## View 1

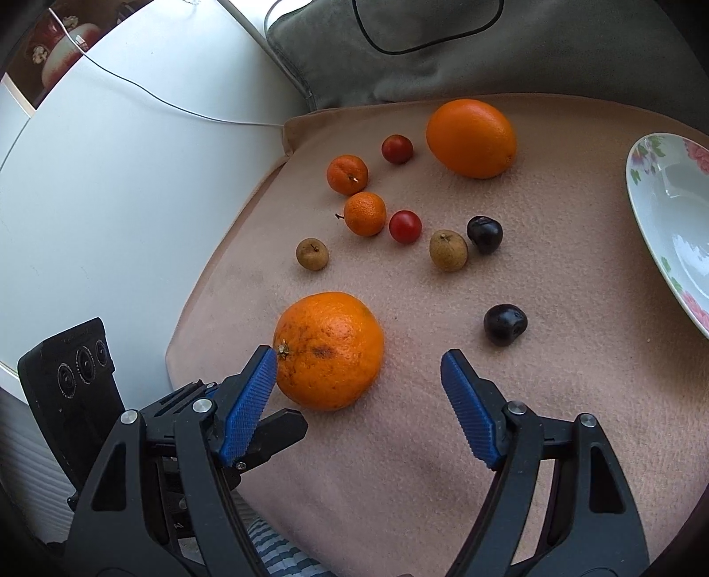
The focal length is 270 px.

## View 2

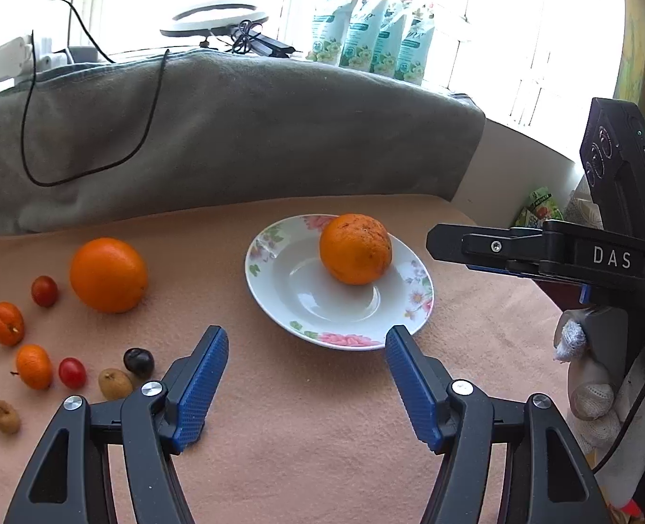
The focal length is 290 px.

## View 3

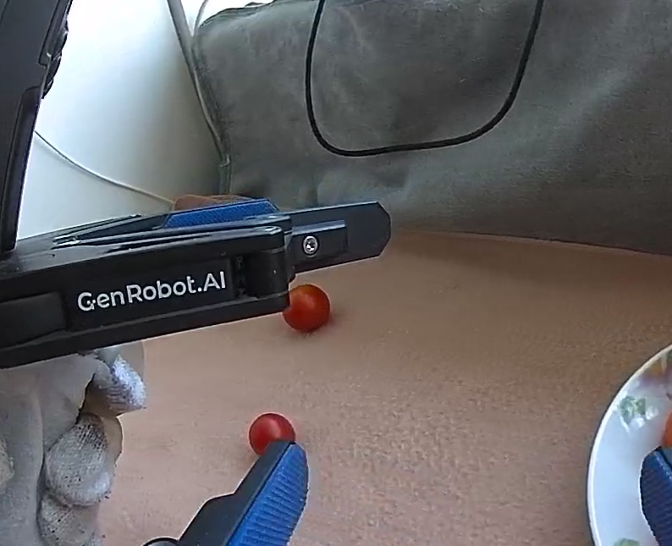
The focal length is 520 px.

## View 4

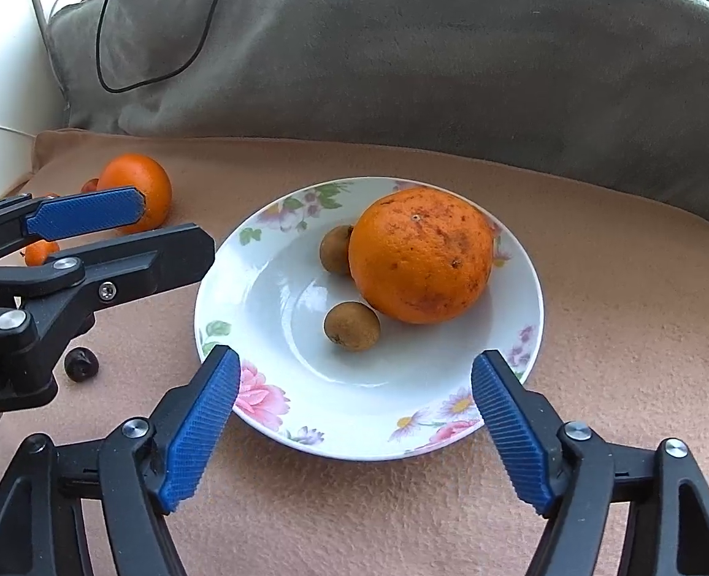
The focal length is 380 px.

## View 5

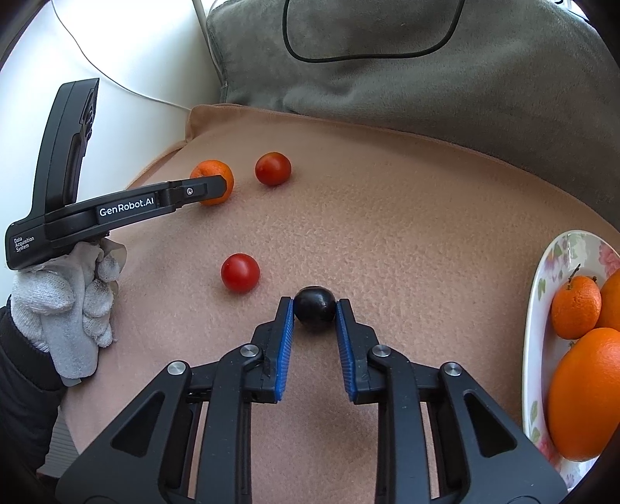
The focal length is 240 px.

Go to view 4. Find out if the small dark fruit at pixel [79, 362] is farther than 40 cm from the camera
No
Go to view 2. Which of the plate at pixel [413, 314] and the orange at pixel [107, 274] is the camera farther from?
The plate
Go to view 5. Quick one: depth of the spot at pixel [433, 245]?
~14.0 cm
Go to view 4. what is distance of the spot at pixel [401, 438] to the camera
~14.1 cm
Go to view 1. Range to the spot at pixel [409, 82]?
~26.0 cm
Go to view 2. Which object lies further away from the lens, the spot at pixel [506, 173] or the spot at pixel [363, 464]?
The spot at pixel [506, 173]
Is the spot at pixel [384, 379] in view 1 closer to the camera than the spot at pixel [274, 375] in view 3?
Yes
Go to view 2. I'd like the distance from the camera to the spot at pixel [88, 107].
~18.4 cm
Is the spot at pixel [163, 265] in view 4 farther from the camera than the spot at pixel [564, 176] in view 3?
No
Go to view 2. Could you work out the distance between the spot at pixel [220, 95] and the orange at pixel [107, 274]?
~19.7 cm
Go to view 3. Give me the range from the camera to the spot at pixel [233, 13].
~42.7 cm
